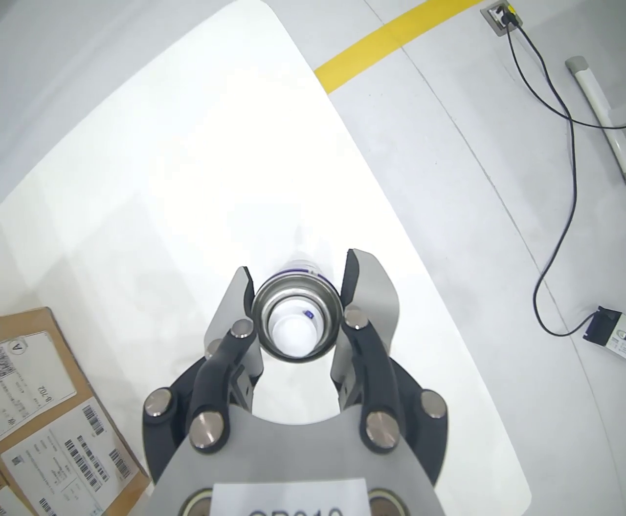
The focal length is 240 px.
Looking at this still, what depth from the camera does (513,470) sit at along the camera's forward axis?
0.704ft

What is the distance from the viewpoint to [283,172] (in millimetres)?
201

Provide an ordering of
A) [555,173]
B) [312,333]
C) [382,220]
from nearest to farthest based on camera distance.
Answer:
[312,333]
[382,220]
[555,173]

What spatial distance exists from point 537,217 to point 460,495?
86.4 cm

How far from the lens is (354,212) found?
200 mm

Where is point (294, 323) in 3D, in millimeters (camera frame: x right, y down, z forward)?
(-5, 25, 95)

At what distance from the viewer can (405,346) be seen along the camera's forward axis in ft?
0.68

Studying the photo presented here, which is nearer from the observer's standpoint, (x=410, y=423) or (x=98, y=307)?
(x=410, y=423)

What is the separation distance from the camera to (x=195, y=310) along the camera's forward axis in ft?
0.73

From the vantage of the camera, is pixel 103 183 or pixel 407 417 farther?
pixel 103 183

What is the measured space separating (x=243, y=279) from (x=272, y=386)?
0.15m

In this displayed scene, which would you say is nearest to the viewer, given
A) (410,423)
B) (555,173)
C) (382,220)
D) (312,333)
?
(410,423)

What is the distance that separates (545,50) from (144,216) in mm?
1403

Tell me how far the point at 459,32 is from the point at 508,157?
467mm

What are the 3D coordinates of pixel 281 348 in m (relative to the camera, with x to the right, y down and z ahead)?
(-0.010, 0.035, 0.095)

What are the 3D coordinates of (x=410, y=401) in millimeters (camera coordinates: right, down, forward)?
(31, 42, 72)

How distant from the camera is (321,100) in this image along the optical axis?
0.19m

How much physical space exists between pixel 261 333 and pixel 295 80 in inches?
8.04

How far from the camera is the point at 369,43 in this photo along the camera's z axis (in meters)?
0.74

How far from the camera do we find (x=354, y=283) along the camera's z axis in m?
0.10

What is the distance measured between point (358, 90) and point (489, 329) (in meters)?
0.89

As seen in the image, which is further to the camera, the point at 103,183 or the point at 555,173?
the point at 555,173

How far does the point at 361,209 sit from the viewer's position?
199mm
